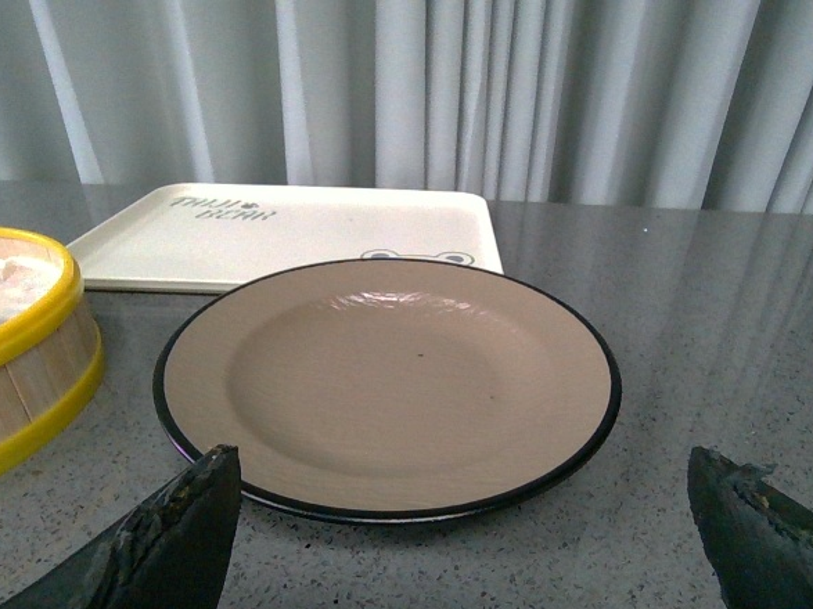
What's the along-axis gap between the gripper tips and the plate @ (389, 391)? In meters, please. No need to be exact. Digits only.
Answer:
0.17
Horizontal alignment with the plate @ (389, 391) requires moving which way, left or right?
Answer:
left
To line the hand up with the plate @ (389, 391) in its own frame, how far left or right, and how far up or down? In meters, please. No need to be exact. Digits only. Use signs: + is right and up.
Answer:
[-0.02, -0.11]
